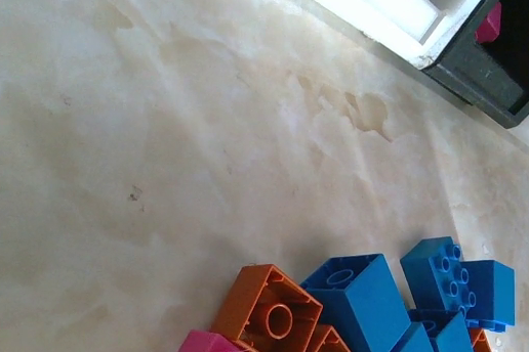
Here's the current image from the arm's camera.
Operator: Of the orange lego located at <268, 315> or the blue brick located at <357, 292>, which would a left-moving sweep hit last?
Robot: the orange lego
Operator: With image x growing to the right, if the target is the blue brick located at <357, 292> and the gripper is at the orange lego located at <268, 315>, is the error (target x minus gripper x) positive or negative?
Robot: positive
